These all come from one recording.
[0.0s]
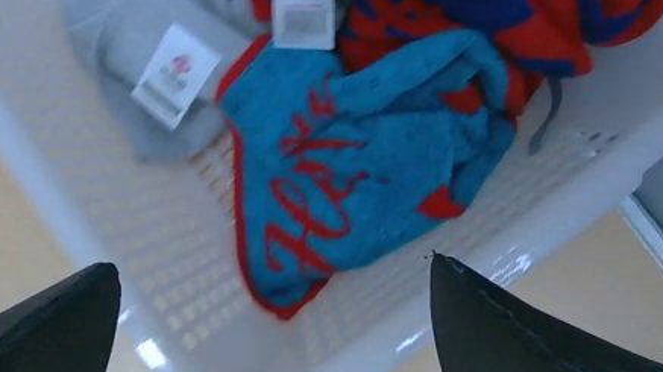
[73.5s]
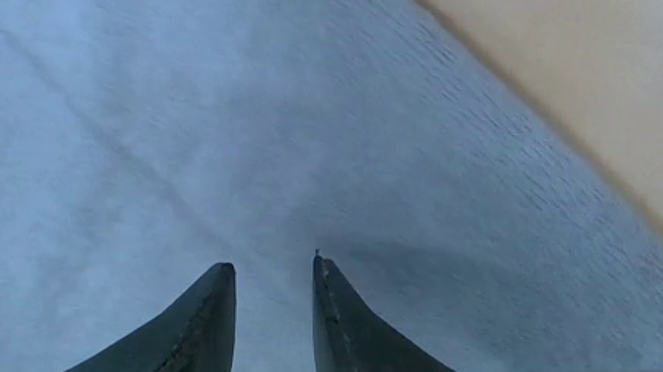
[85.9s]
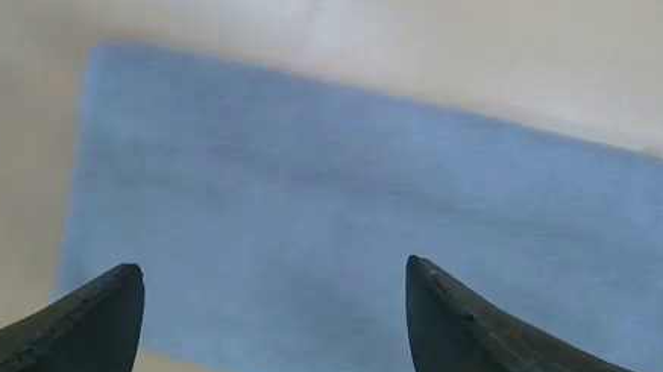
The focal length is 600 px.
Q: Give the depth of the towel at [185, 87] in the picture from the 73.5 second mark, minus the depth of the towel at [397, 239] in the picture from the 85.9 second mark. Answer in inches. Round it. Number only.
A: -3
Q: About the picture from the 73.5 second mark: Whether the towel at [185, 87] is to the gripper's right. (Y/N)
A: N
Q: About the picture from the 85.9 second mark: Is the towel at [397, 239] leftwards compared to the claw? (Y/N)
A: N
